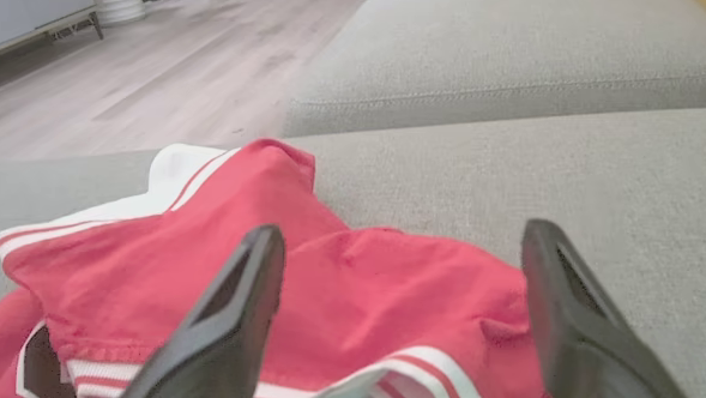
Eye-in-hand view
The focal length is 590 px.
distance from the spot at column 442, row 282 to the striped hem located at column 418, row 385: 5.0 cm
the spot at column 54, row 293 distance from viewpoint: 25.2 cm
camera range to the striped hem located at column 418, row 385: 17.9 cm
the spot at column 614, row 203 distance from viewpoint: 30.8 cm
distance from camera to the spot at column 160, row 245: 26.3 cm
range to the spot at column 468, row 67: 66.8 cm
